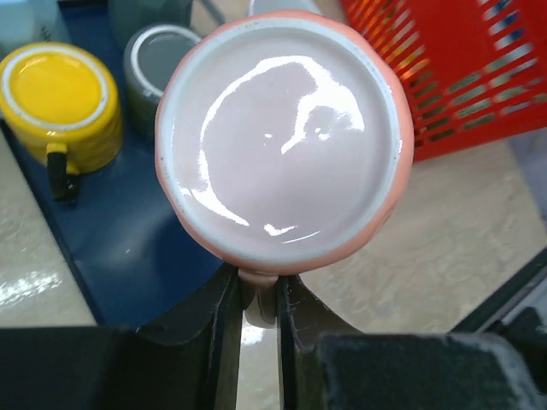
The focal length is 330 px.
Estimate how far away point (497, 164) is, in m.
0.57
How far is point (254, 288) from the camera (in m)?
0.12
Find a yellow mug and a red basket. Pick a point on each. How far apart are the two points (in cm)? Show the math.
Yellow mug: pixel (60, 102), depth: about 25.3 cm
Red basket: pixel (467, 59), depth: about 34.2 cm
Gap in the image plane: about 37.1 cm
Depth gap = 34.2 - 25.3 = 8.9 cm
Total distance = sqrt(gap in the image plane^2 + depth gap^2) = sqrt(37.1^2 + 8.9^2) = 38.2 cm
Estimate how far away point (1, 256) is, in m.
0.29
